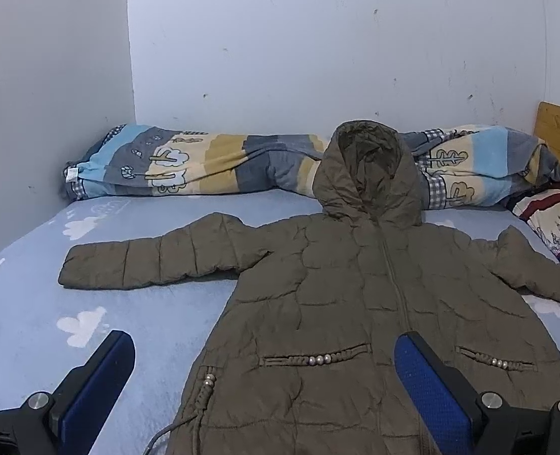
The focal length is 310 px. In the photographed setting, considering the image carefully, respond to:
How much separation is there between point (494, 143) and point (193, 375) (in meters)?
1.009

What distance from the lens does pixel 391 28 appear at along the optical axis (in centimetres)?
101.7

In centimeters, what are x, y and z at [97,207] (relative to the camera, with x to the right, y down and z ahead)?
(-55.7, -6.8, 83.2)

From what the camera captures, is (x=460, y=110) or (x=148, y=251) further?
(x=460, y=110)

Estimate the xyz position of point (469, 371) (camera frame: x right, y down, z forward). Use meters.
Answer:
(0.246, 0.179, 0.310)

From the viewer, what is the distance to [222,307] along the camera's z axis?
0.469 metres

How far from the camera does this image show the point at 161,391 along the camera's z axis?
0.322m

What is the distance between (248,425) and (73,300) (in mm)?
408

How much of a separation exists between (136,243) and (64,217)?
15.66 inches

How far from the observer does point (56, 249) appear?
619mm

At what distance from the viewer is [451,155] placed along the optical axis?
2.802 feet

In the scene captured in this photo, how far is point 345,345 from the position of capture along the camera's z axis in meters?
0.362

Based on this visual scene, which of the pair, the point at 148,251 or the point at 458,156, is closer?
the point at 148,251

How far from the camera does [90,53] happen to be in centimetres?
89.6

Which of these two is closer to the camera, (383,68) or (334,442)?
(334,442)

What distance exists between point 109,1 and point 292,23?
803mm

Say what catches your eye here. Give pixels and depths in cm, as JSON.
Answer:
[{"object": "blanket", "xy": [196, 164], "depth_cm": 89.4}, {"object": "bed", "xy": [15, 309], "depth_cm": 41.6}, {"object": "drawstring", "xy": [158, 436], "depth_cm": 25.6}]

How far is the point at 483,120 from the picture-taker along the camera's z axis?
3.680ft
